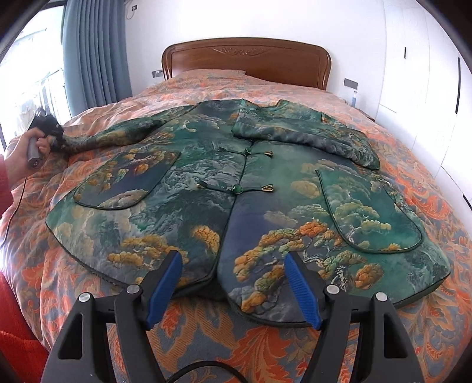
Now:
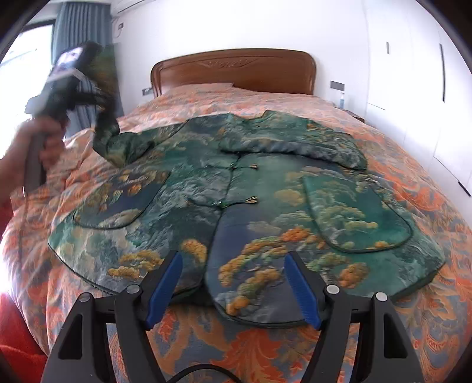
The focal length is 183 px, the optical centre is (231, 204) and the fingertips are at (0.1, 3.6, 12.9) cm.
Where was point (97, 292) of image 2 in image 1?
[95, 279]
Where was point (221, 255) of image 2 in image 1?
[235, 246]
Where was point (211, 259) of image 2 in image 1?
[224, 249]
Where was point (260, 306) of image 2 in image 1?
[276, 304]
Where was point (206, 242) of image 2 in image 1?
[219, 230]
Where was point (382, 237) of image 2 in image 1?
[395, 239]
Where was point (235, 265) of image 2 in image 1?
[252, 257]
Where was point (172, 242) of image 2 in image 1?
[181, 227]
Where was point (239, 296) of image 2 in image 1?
[255, 292]
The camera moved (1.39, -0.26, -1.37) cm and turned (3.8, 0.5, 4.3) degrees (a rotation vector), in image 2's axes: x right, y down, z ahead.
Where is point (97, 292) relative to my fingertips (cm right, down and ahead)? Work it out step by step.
Match in image 1: (95, 279)
Lens distortion: too large to triangulate
Estimated depth: about 12.0 cm
Right of the camera: about -12.4 cm
Down from the camera: about 8.2 cm
From the fingertips = (right, down, depth) - fingertips = (-12.4, 8.2, 12.0) - (0.1, 3.6, 12.9) = (-12.5, 4.6, -0.9) cm
Between the fingers? no
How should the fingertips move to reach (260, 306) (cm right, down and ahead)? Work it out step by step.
Match in image 1: (276, 304)
Lens distortion: too large to triangulate
Estimated depth: about 12.0 cm
Right of the camera: about 2.1 cm
Down from the camera: about 7.7 cm
From the fingertips = (right, down, depth) - fingertips = (2.1, 7.7, 12.0) - (0.1, 3.6, 12.9) = (2.0, 4.1, -0.9) cm
Between the fingers? no
